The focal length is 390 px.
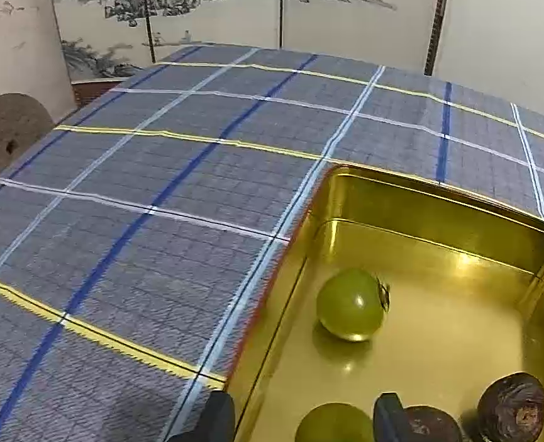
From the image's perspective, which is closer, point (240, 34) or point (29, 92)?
point (240, 34)

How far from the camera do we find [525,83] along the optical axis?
719mm

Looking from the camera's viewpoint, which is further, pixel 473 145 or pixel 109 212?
pixel 473 145

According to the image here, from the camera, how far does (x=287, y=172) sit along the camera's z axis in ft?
1.06

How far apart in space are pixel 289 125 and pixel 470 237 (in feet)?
0.71

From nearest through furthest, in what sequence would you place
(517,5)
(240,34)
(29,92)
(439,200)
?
(439,200) → (517,5) → (240,34) → (29,92)

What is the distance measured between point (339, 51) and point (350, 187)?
86.4 cm

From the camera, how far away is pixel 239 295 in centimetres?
22.8

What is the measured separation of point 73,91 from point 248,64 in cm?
138.6

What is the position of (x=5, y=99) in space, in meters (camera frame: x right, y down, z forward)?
(-1.032, -0.531, 1.204)

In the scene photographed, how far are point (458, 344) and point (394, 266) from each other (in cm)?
6.7

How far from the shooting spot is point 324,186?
232mm

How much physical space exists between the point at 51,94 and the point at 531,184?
1776mm

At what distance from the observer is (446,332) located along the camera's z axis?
0.20 metres

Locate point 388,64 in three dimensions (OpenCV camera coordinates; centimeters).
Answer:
(27.8, -40.5, 88.8)

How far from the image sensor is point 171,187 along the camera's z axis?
0.32m

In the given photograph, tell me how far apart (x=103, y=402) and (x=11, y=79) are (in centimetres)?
162.4

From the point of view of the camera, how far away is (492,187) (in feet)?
1.04

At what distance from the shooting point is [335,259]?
24.6 cm

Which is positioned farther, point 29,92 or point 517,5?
point 29,92

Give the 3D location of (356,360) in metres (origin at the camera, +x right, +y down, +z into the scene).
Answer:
(0.045, 0.073, 0.192)

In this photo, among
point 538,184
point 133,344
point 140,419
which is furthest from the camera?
point 538,184

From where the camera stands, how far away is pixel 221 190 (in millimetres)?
308
